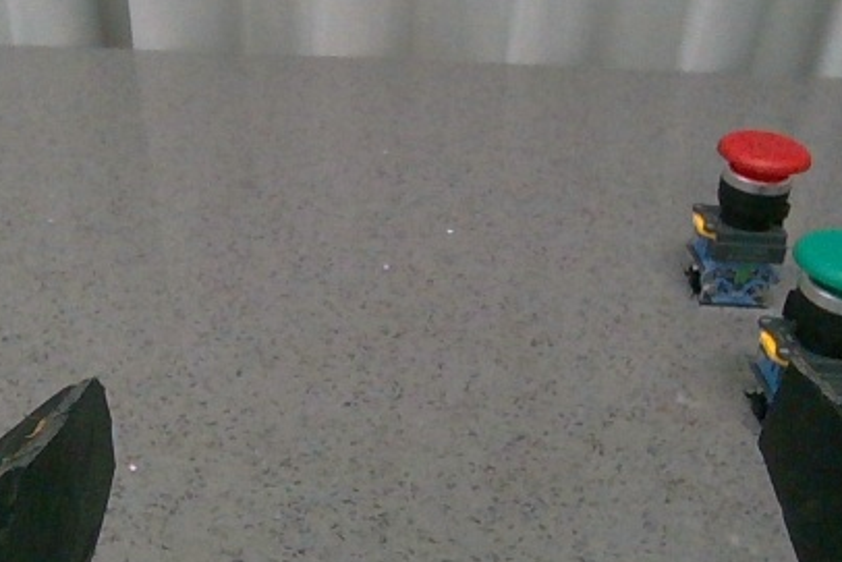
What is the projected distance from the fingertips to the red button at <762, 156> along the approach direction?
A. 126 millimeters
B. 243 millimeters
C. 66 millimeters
B
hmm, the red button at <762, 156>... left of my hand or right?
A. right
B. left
A
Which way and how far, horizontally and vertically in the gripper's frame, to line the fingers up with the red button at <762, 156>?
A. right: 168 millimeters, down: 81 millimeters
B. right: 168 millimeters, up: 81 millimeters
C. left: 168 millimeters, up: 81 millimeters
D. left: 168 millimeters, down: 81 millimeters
A
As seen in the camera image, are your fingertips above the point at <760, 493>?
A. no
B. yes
B
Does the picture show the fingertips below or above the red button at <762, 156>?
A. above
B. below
B
